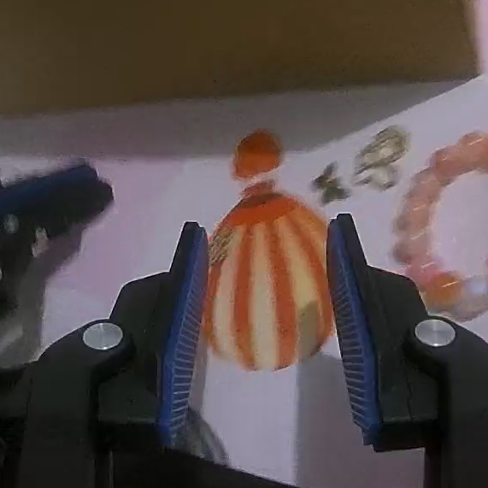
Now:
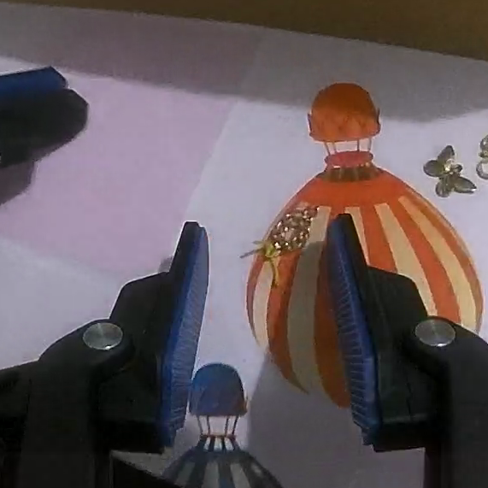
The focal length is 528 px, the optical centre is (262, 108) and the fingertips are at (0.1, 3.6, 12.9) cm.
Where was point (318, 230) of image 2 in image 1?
[234, 244]
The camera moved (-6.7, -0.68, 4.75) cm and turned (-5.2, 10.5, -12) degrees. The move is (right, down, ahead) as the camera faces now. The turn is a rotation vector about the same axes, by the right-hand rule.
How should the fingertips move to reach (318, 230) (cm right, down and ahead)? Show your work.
Same point in image 1: (234, 244)
Lens distortion: small
Without the rotation = (234, 244) rotated by (5.2, -10.5, 12) degrees = (114, 179)
Disparity in x = 114 - 318 = -204 px
Pixels from centre = 114 - 262 = -148 px
Depth = (focal length · move right - pixels from centre · move ahead) / disparity = (528 · (-6.7) - (-148) · 4.75) / (-204) = (-3537.6 - (-703)) / (-204) = -2834.6 / (-204) = 13.9 cm
Right of the camera = (x - centre x) · depth / focal length = (318 - 262) · 13.9 / 528 = 1.5 cm
Down from the camera = (y - centre y) · depth / focal length = (230 - 108) · 13.9 / 528 = 3.2 cm
Offset = (right, down, depth) - fingertips = (1.5, 3.2, 13.9) - (0.1, 3.6, 12.9) = (1.4, -0.4, 1.0) cm
If I closed now, would that point be between the fingertips? maybe
